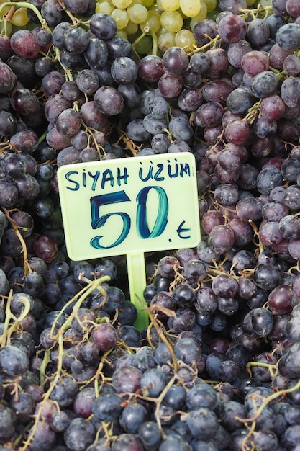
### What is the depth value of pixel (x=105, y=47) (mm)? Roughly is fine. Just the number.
708

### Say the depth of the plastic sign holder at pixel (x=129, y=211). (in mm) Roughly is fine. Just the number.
698

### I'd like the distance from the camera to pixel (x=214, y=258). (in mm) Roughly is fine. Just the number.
689

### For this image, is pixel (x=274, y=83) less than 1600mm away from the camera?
yes

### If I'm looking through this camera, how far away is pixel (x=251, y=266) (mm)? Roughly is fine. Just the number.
680

